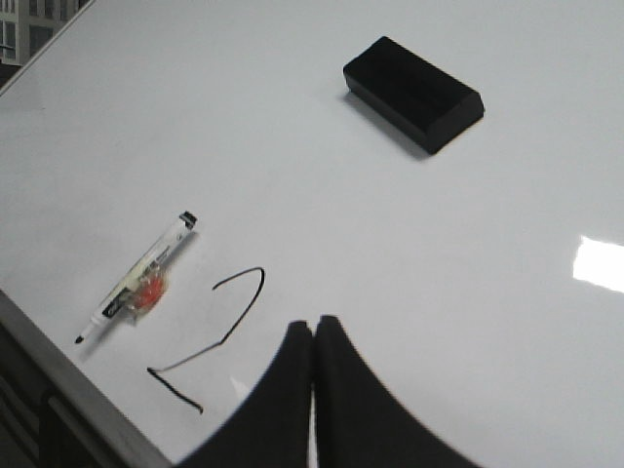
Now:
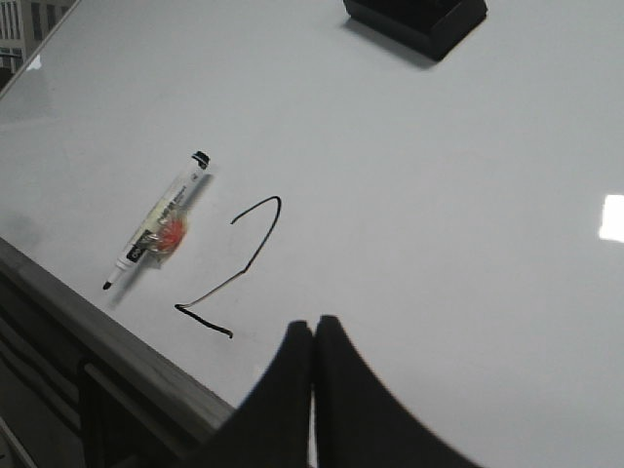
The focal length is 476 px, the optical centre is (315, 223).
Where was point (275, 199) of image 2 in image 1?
[259, 270]
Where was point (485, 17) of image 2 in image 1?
[482, 116]
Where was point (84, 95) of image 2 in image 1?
[76, 119]
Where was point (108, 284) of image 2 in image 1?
[81, 338]
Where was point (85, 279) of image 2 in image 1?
[58, 326]
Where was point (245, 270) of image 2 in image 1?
[221, 342]
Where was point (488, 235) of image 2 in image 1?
[463, 349]
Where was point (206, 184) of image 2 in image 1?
[190, 242]
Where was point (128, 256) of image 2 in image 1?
[104, 313]
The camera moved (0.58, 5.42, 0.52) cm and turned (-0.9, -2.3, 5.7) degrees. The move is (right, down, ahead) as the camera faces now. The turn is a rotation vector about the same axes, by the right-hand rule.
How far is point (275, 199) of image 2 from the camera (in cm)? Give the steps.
In image 1: (259, 270)
Lens distortion: small
Corrected for the turn = (259, 270) rotated by (0.9, 2.3, -5.7) degrees = (283, 267)
Disparity in y = 267 − 199 = 68 px
Pixels from centre = 267 − 223 = 44 px
Depth = (focal length × move down − pixels from centre × move ahead) / disparity = (476 × 5.42 − 44 × 0.52) / 68 = (2579.92 − 22.88) / 68 = 2557.04 / 68 = 37.6 cm
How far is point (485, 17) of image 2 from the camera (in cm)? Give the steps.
In image 1: (482, 116)
Lens distortion: small
Corrected for the turn = (482, 116) rotated by (0.9, 2.3, -5.7) degrees = (492, 89)
Disparity in y = 89 − 17 = 72 px
Pixels from centre = 89 − 223 = -134 px
Depth = (focal length × move down − pixels from centre × move ahead) / disparity = (476 × 5.42 − (-134) × 0.52) / 72 = (2579.92 − (-69.68)) / 72 = 2649.6 / 72 = 36.8 cm
